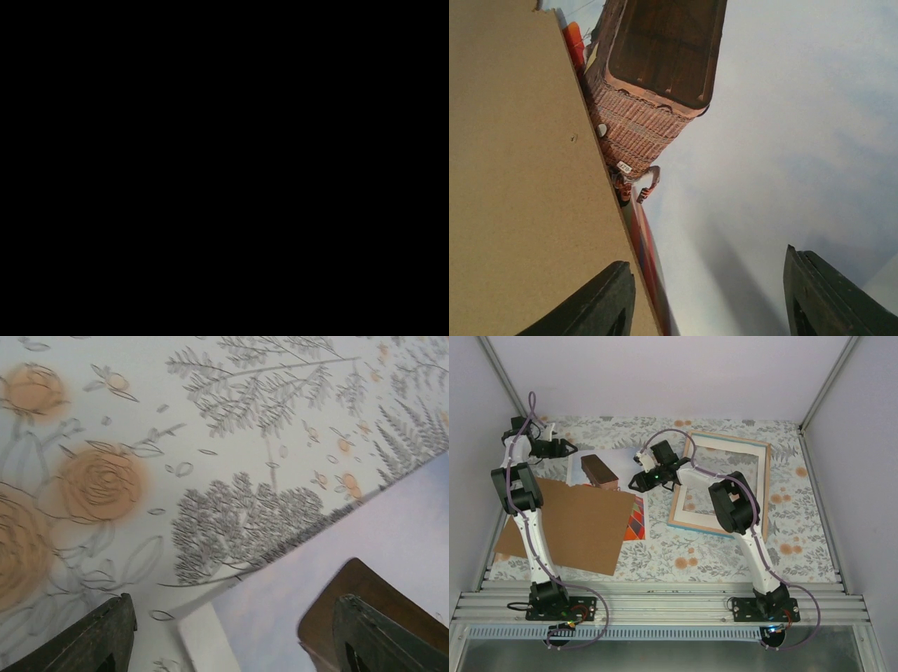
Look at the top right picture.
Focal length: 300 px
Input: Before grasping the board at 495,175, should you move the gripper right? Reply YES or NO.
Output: NO.
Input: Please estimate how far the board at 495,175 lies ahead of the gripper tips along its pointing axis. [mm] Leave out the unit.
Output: 100
